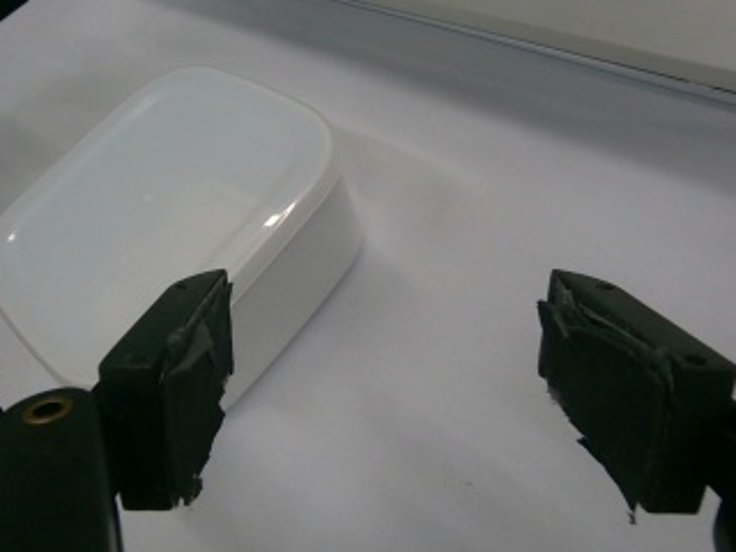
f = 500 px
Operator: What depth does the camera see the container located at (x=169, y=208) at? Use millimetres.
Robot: It's roughly 172 millimetres from the lens.
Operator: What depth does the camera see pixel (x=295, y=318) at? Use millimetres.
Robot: It's roughly 205 millimetres from the lens.
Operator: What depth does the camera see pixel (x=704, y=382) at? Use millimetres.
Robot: It's roughly 66 millimetres from the lens.
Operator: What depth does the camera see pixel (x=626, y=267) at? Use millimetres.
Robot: It's roughly 193 millimetres from the lens.
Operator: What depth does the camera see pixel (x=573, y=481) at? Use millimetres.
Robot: It's roughly 163 millimetres from the lens.
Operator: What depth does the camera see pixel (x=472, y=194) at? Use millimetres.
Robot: It's roughly 225 millimetres from the lens.
